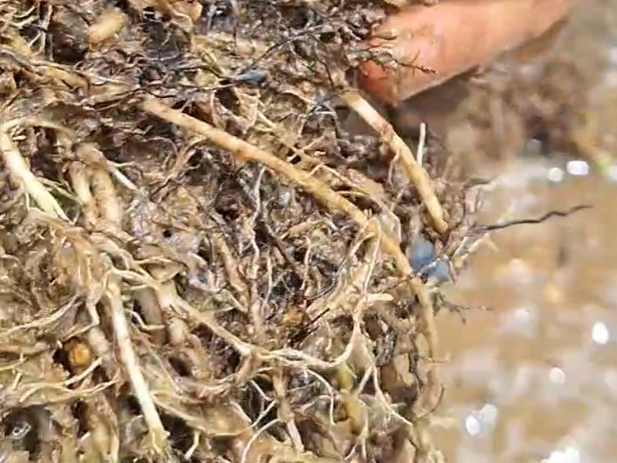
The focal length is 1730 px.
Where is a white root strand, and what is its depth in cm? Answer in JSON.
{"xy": [400, 156], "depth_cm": 41.6}
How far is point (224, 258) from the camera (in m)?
0.388
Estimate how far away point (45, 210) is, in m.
0.371
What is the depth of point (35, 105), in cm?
37.5
